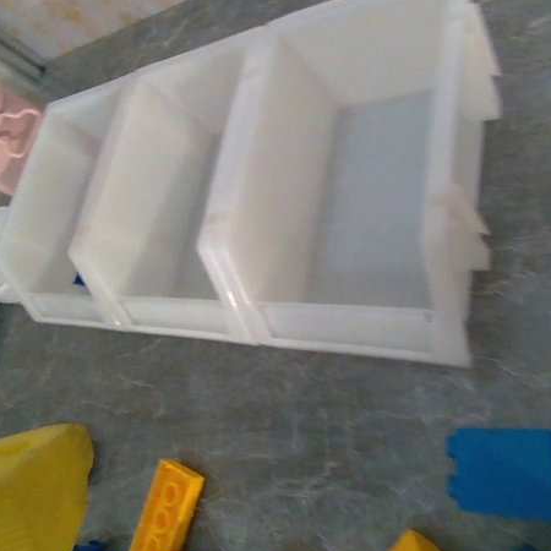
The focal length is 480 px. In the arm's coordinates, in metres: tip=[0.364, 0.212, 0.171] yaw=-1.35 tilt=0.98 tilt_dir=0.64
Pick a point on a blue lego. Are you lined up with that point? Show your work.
Blue lego: pixel (509, 472)
Going straight down, the gripper lands at: (493, 461)
Error right in the image ~ 0.005 m
Error up in the image ~ -0.004 m
Image right, in the arm's axes = (cos(yaw), sin(yaw)) = (cos(-1.35), sin(-1.35)) = (0.219, -0.976)
Image up, in the arm's axes = (-sin(yaw), cos(yaw)) = (0.976, 0.219)
Move = error right * image right + error up * image up = 0.005 * (0.219, -0.976) + (-0.004) * (0.976, 0.219) = (-0.003, -0.006) m
Goal = tip + move = (0.364, 0.212) + (-0.003, -0.006) = (0.361, 0.206) m
Length of the move = sqrt((-0.003)**2 + (-0.006)**2) = 0.007 m
Lined up (within 0.02 m)? 0.007 < 0.02, so yes
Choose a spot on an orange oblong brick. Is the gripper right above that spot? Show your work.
Orange oblong brick: pixel (164, 511)
Going straight down, the gripper lands at: (493, 461)
Error right in the image ~ -0.204 m
Error up in the image ~ -0.025 m
Image right, in the arm's axes = (cos(yaw), sin(yaw)) = (cos(-1.35), sin(-1.35)) = (0.219, -0.976)
Image up, in the arm's axes = (-sin(yaw), cos(yaw)) = (0.976, 0.219)
Move = error right * image right + error up * image up = -0.204 * (0.219, -0.976) + (-0.025) * (0.976, 0.219) = (-0.069, 0.194) m
Goal = tip + move = (0.364, 0.212) + (-0.069, 0.194) = (0.295, 0.406) m
Length of the move = sqrt((-0.069)**2 + 0.194**2) = 0.206 m
Lined up (within 0.02 m)? 0.206 >= 0.02, so no
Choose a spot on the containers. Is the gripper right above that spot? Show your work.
Containers: pixel (243, 162)
Going straight down, the gripper lands at: (493, 461)
Error right in the image ~ -0.096 m
Error up in the image ~ 0.147 m
Image right, in the arm's axes = (cos(yaw), sin(yaw)) = (cos(-1.35), sin(-1.35)) = (0.219, -0.976)
Image up, in the arm's axes = (-sin(yaw), cos(yaw)) = (0.976, 0.219)
Move = error right * image right + error up * image up = -0.096 * (0.219, -0.976) + 0.147 * (0.976, 0.219) = (0.122, 0.126) m
Goal = tip + move = (0.364, 0.212) + (0.122, 0.126) = (0.486, 0.338) m
Length of the move = sqrt(0.122**2 + 0.126**2) = 0.175 m
Lined up (within 0.02 m)? 0.175 >= 0.02, so no
